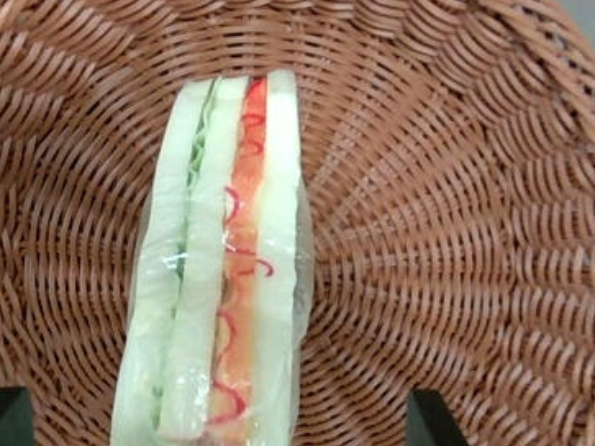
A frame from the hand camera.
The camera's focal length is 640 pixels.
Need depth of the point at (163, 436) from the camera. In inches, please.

6.6 inches

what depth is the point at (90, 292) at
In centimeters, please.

27.7 centimeters

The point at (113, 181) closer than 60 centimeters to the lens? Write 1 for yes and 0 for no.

1

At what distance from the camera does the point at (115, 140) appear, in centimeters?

26.6 centimeters

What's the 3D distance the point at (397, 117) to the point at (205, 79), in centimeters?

8.1 centimeters

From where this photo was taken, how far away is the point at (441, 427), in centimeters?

13.0 centimeters

